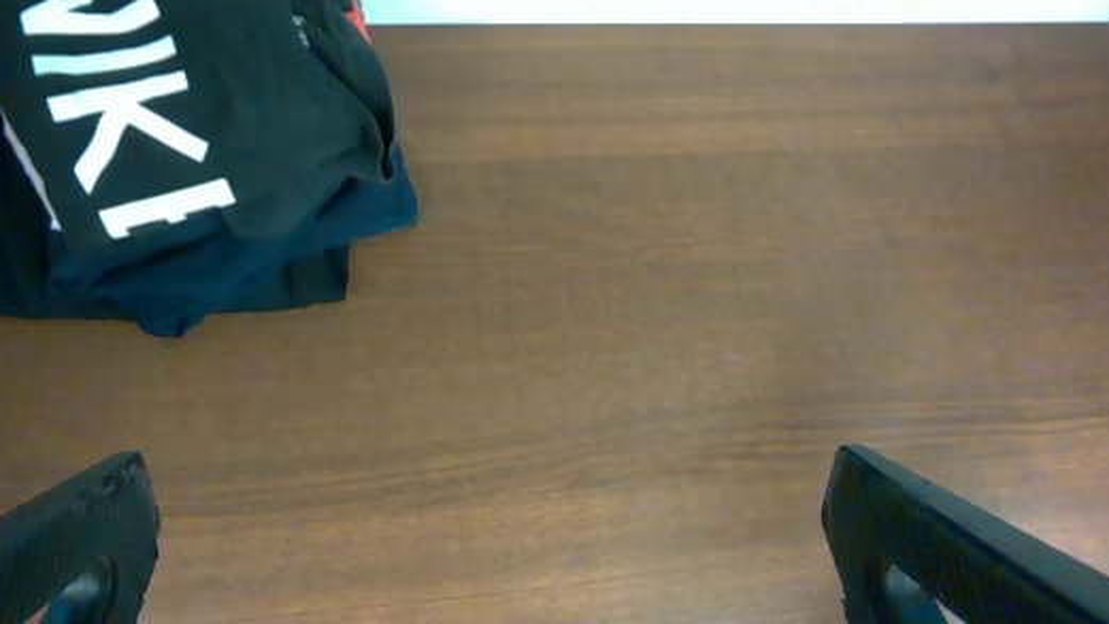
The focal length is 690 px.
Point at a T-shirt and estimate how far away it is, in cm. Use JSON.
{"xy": [184, 73], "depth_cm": 43.2}
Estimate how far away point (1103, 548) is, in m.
0.53
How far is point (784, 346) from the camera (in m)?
0.56
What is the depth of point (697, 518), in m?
0.50
